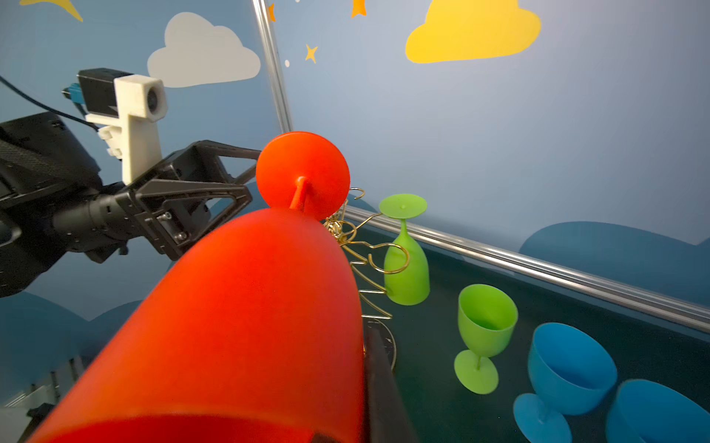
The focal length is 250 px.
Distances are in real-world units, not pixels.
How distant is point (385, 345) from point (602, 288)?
45.5 centimetres

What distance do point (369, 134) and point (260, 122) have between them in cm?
39.3

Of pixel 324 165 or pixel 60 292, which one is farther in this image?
pixel 60 292

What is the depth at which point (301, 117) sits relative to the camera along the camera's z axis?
878mm

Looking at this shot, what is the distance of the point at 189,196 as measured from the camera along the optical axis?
21.5cm

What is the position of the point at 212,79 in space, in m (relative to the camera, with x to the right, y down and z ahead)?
(-0.416, -0.331, 0.714)

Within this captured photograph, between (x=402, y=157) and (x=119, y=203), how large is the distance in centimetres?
60.3

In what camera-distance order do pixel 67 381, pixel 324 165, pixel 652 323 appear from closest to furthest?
pixel 324 165
pixel 652 323
pixel 67 381

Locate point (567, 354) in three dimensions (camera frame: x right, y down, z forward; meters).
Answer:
(0.301, 0.206, 0.357)

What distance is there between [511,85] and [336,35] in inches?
17.68

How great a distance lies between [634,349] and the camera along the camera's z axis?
0.46 meters

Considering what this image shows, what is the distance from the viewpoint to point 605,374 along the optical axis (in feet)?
1.01

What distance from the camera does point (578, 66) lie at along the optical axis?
1.395ft

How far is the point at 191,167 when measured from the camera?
10.45 inches

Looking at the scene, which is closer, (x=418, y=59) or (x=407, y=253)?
(x=407, y=253)

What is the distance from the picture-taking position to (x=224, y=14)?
0.71 metres

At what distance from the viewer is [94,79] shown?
203 millimetres

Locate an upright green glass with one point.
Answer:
[485,322]
